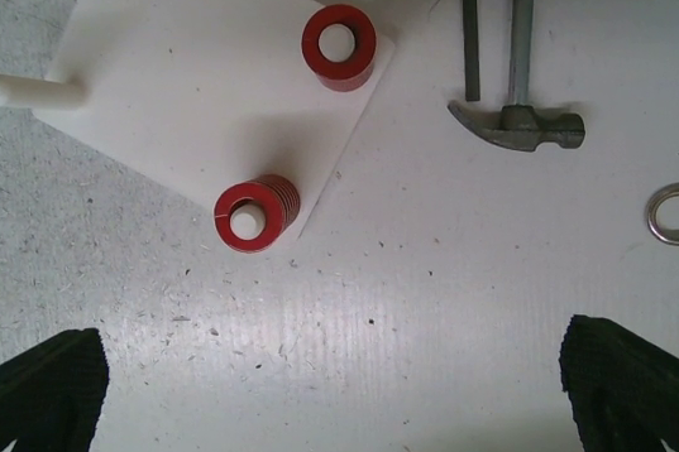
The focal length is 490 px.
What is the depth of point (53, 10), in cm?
27.0
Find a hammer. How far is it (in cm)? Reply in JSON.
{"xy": [520, 130], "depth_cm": 24.0}
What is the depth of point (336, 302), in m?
0.27
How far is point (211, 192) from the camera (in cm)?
25.9
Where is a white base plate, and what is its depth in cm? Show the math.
Location: (205, 101)
Edges: (73, 10), (344, 147)
Span in the image = √((344 - 73)² + (147 - 10)²) = 304 px
Real span ≈ 15.9 cm
Depth = focal length × real span / span in the image = 490 × 15.9 / 304 = 25.6 cm
